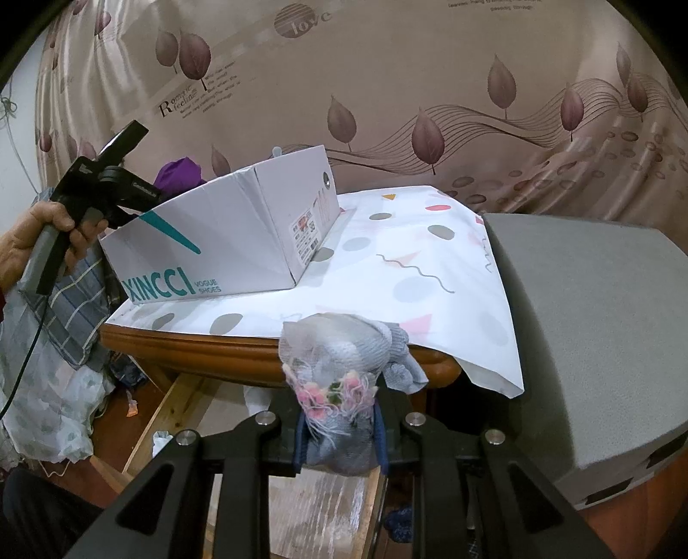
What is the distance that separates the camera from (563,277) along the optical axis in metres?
0.201

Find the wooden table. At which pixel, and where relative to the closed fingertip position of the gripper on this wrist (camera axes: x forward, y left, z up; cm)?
[241,366], offset (5.7, 7.5, -1.6)

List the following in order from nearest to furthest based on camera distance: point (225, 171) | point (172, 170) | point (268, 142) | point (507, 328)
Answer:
point (507, 328)
point (172, 170)
point (268, 142)
point (225, 171)

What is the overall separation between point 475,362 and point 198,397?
473mm

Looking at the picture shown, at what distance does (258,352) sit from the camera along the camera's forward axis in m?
0.180

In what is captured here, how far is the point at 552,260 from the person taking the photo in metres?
0.230

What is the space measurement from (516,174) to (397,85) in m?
0.258

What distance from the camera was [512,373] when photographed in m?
0.143

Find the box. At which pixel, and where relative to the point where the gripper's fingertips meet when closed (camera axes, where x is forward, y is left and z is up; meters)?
(224, 240), offset (0.087, 0.104, 0.087)

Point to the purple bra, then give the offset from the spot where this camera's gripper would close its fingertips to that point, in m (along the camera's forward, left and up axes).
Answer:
(178, 171), offset (0.133, 0.204, 0.195)

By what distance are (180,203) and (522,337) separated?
0.328m

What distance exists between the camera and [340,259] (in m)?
0.261

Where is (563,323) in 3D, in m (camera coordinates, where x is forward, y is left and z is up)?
(0.160, -0.186, -0.022)

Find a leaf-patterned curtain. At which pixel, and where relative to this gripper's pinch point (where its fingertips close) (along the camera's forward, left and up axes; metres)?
[387, 86], offset (0.202, -0.079, 0.385)

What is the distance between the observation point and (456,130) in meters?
0.346

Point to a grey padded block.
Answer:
[593,326]

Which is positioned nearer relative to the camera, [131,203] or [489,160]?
[131,203]

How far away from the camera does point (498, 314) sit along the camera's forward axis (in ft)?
0.601

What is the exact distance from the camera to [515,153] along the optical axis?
0.330 m

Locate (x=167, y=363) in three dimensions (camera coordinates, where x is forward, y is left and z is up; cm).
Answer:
(22.3, 17.5, -6.9)

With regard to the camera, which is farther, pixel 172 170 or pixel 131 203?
pixel 172 170

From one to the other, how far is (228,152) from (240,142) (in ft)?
0.134

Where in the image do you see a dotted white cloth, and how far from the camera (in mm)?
[409,275], 210 mm
